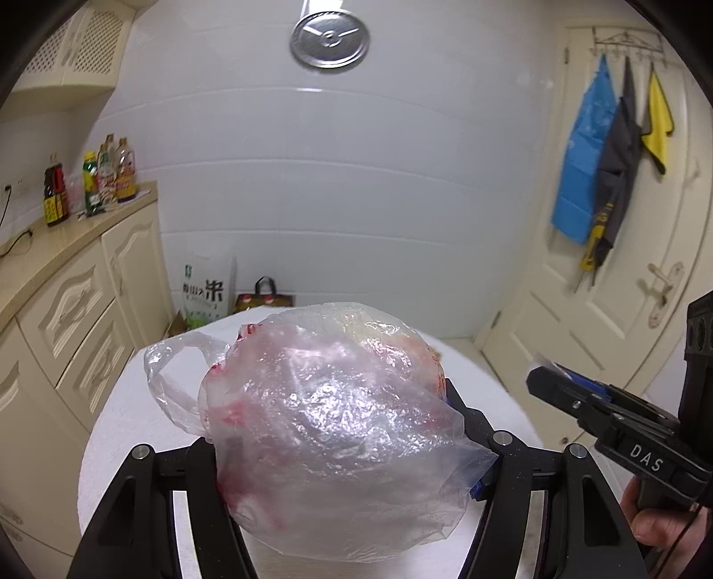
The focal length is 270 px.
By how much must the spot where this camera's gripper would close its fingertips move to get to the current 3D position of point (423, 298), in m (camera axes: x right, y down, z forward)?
(0.246, -0.058, 0.894)

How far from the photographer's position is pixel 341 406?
2.66 inches

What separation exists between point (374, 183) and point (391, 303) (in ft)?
1.44

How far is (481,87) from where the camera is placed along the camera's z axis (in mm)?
660

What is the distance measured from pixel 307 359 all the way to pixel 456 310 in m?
1.05

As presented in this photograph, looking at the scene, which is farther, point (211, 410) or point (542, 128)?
point (542, 128)

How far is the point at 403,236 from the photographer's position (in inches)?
36.30

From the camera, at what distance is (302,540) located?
0.05m

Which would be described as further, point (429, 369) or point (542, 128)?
point (542, 128)

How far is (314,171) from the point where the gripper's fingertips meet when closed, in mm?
849

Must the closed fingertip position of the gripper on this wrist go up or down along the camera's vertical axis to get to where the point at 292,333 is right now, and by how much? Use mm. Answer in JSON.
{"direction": "up", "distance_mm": 26}

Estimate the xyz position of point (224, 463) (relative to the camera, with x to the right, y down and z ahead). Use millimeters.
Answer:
(-36, 44, 61)

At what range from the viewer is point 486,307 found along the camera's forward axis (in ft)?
3.39

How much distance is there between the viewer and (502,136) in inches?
28.86

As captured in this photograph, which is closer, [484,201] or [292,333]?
[292,333]

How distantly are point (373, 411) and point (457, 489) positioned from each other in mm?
34

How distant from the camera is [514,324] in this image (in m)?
1.06

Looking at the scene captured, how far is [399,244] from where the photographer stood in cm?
93.5

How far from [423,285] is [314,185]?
52.2 cm

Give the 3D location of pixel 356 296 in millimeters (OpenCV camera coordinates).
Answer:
(-4, -28, 1032)

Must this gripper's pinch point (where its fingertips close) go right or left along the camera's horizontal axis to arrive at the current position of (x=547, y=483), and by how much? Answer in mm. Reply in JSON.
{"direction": "right", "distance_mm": 57}

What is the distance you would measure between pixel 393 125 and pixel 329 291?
0.63 metres

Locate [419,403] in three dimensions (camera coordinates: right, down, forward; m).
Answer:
(0.017, 0.028, 0.073)

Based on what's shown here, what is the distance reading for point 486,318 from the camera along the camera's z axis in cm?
106.1

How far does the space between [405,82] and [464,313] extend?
0.89 meters
